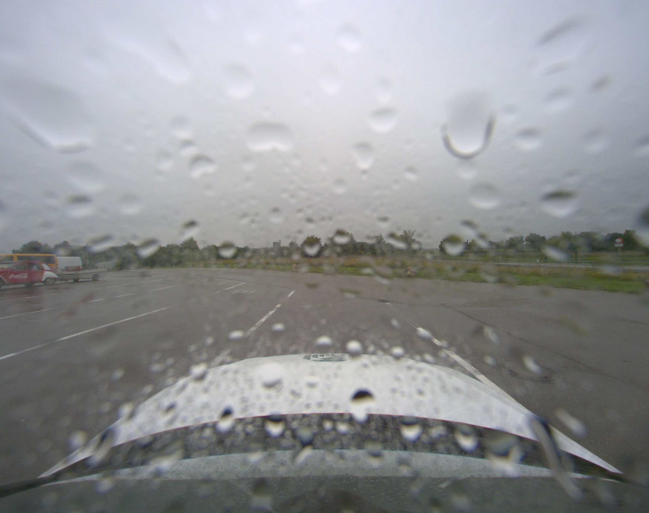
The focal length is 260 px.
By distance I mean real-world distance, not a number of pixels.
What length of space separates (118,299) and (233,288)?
4.53 m

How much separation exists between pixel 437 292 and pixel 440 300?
60.7 inches

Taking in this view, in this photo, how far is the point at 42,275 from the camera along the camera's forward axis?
14.8 m

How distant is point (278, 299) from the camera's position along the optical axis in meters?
9.55

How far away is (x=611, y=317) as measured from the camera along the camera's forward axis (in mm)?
5703

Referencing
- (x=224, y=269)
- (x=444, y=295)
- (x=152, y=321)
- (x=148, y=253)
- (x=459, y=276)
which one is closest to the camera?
(x=152, y=321)

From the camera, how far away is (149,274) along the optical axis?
25.7m

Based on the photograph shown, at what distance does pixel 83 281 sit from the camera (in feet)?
57.6

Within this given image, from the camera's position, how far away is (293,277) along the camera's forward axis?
1838 centimetres

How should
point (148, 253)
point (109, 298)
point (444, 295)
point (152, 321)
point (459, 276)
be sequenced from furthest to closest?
1. point (148, 253)
2. point (459, 276)
3. point (109, 298)
4. point (444, 295)
5. point (152, 321)

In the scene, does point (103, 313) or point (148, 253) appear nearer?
point (103, 313)

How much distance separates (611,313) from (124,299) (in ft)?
49.0

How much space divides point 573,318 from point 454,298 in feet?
10.7

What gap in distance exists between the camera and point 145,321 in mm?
6484

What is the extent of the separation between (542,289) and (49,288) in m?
24.9

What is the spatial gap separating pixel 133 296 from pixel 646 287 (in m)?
18.0

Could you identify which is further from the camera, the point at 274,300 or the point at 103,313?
the point at 274,300

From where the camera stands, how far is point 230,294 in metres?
11.0

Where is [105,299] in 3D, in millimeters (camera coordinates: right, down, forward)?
(-8344, 1618, 9778)

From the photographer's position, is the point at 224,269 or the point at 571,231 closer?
the point at 224,269

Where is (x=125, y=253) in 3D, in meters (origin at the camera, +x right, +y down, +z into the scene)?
(-53.68, -0.82, 69.07)

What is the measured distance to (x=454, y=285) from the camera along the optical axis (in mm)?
11746

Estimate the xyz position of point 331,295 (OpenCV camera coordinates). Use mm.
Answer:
(297, 1517, 10129)
